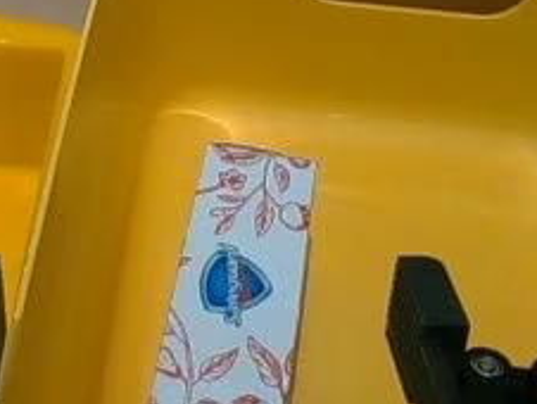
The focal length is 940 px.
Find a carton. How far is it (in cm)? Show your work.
Pixel: (238, 231)
Opposite edges: (169, 304), (301, 321)
Apparent size = √((301 - 169)² + (321 - 304)²) = 133 px
True size ≈ 3.6 cm
Depth = focal length × true size / apparent size = 940 × 3.6 / 133 = 25.4 cm
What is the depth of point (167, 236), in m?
0.35
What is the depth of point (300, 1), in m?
0.34
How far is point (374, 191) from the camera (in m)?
0.36
